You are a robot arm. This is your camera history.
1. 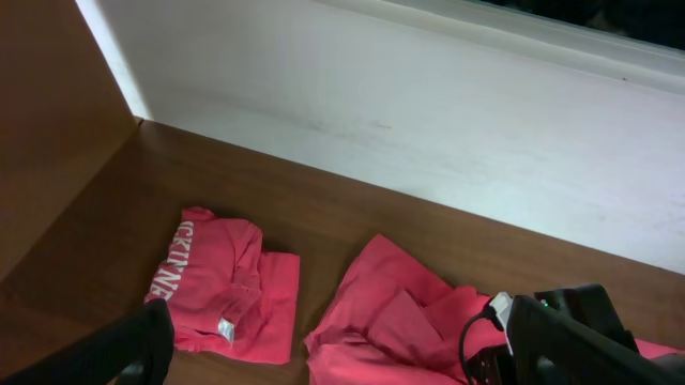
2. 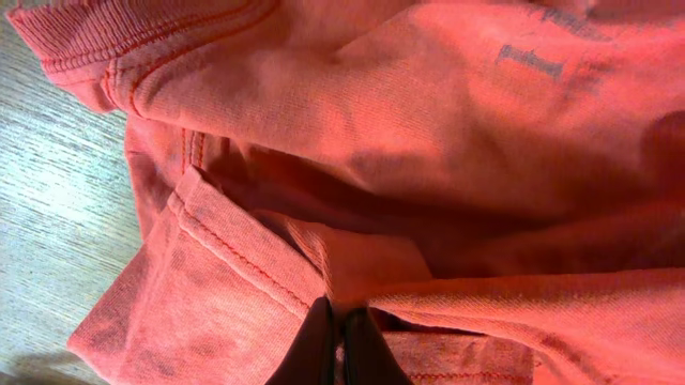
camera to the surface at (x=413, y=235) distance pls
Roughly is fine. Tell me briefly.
The surface at (x=413, y=235) sits about 14 centimetres away.
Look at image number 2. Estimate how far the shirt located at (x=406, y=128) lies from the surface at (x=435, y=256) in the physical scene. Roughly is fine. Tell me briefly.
Around 5 centimetres, point to point.
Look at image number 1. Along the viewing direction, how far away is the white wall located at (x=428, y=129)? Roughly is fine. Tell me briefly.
Estimated at 60 centimetres.
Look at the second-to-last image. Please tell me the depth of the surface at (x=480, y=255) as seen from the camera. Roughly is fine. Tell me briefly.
Somewhere near 69 centimetres.
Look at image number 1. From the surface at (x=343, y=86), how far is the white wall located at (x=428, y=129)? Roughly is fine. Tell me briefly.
Just about 16 centimetres.
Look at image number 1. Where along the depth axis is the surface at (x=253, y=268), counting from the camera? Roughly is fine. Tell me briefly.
That's 57 centimetres.
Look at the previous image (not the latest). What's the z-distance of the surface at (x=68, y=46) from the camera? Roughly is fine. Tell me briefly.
That's 57 centimetres.
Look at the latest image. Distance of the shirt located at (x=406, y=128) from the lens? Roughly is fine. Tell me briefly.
12 centimetres, roughly.
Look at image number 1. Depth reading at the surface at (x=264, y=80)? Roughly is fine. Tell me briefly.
About 62 centimetres from the camera.
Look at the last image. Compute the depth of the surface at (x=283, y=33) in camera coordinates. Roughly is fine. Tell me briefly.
12 centimetres from the camera.
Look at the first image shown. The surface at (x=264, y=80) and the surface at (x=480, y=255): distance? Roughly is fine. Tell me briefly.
Roughly 53 centimetres in a straight line.
